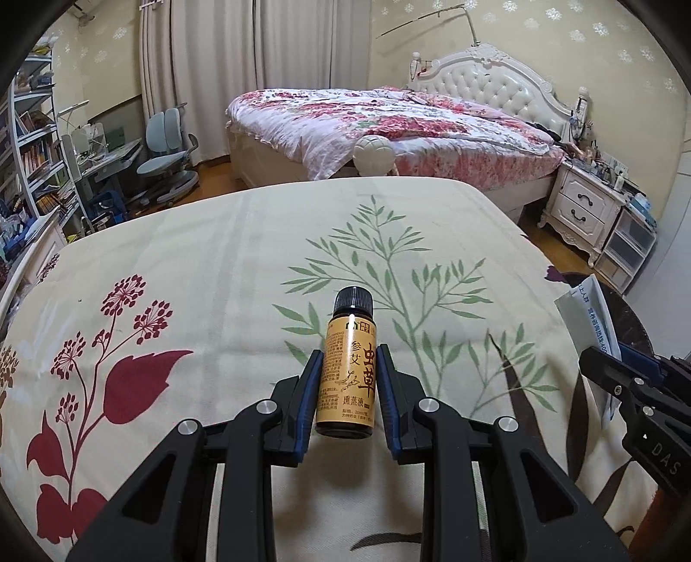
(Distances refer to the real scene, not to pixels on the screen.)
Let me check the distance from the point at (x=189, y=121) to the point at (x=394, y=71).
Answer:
roughly 2.37 m
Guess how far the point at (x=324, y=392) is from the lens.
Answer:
Roughly 0.10 m from the viewpoint.
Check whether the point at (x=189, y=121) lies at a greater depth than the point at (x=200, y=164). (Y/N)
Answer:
N
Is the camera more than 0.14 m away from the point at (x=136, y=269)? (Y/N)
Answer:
Y
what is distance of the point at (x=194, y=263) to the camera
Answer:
Somewhere near 0.21 m.
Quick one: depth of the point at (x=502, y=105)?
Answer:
It's 1.55 m away.
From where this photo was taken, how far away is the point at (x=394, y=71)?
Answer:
2.33 m from the camera.
